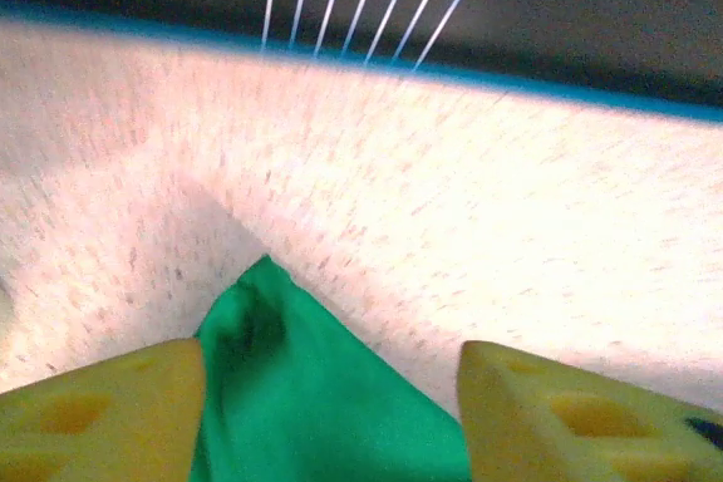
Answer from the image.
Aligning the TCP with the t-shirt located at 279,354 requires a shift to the left.
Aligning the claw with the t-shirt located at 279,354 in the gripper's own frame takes 0.025m left and 0.118m down.
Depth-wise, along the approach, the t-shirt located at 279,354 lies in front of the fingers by 0.118m.
